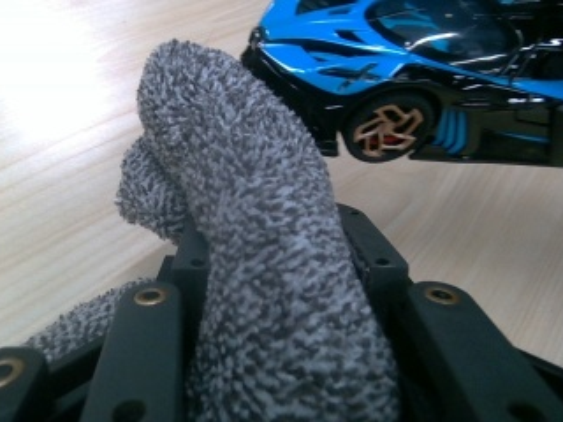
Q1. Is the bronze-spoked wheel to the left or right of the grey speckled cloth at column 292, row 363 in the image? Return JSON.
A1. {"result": "right"}

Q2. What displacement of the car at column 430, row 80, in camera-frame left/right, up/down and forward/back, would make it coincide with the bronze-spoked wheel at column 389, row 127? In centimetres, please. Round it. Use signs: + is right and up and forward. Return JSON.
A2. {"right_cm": -1, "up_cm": -1, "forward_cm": 1}

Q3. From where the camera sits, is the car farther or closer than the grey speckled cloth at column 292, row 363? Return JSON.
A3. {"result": "farther"}

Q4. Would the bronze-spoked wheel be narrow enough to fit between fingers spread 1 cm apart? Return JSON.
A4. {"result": false}

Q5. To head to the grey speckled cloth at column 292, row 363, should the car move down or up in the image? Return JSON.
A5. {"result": "down"}

